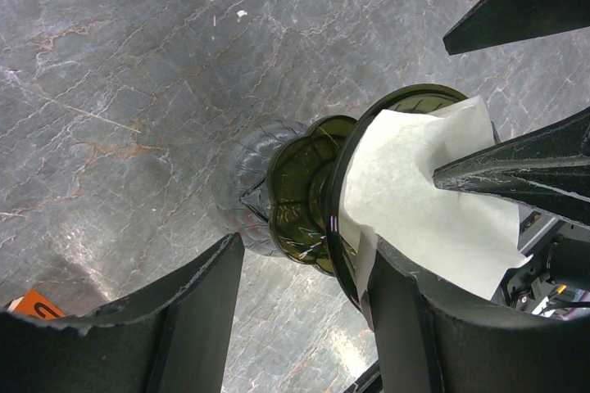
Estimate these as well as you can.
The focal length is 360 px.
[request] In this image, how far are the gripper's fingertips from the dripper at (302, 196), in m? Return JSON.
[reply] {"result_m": 0.054}
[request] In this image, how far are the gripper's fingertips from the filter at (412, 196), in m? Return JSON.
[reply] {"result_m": 0.056}
